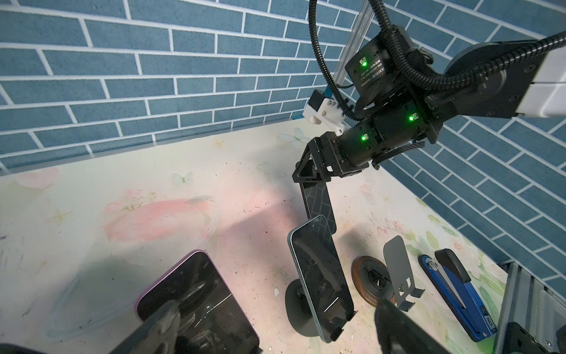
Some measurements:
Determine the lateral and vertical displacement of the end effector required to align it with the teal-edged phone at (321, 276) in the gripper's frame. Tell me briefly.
It's 64 mm right and 124 mm down.

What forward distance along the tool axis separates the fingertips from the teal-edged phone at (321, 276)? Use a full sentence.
Along the tool axis, the teal-edged phone at (321, 276) sits beyond the tool tip by 129 mm.

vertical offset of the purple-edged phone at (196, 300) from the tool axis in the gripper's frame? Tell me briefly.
Go 89 mm down.

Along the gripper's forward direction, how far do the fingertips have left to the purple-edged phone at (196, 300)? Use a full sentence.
Along the tool axis, the purple-edged phone at (196, 300) sits beyond the tool tip by 71 mm.

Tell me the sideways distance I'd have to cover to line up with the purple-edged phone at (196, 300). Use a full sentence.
The left-right offset of the purple-edged phone at (196, 300) with respect to the end effector is 77 mm left.

